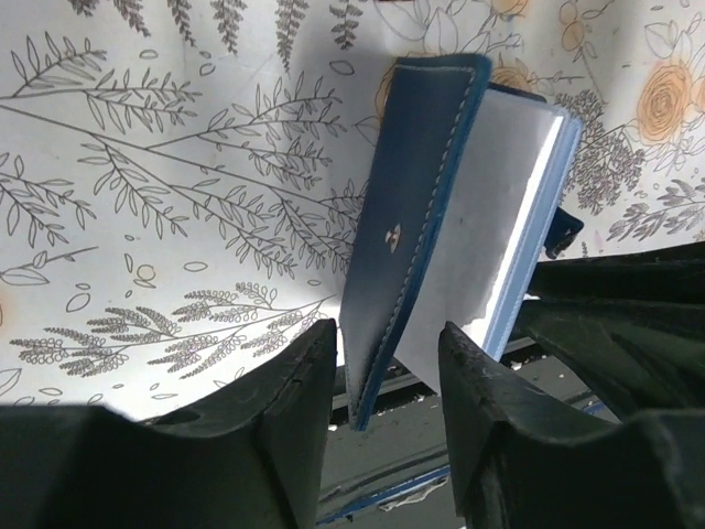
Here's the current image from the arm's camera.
<question>Which of the spot at (637, 204) or the spot at (78, 322) is the shorter distance from the camera? Answer in a sentence.</question>
<answer>The spot at (78, 322) sits closer.</answer>
<question>is the spot at (47, 201) further away than 9 cm from cam
(yes/no)</question>
<answer>Yes.</answer>
<question>camera to the spot at (467, 111) distance pls
(in cm) Answer in a sentence.</question>
<answer>I'd say 11.2 cm.</answer>
<question>Does the spot at (210, 170) lie beyond 7 cm of the camera? (yes/no)</question>
<answer>Yes.</answer>
<question>How far off is the spot at (47, 305) from whoever took this picture? (in cm) Tell me briefly.</question>
<answer>Estimated at 16.6 cm.</answer>
<question>What distance is the spot at (112, 184) from the camera at? (in cm) Answer in a sentence.</question>
<answer>It's roughly 15.9 cm from the lens.</answer>
<question>Could you work out the distance between the spot at (47, 201) and the spot at (467, 111)? (in cm) Tell me briefly.</question>
<answer>Close to 13.0 cm.</answer>
<question>Measure the straight-line distance from the spot at (47, 305) to the spot at (78, 322). (in cm) Answer in a sentence.</question>
<answer>They're about 1.1 cm apart.</answer>
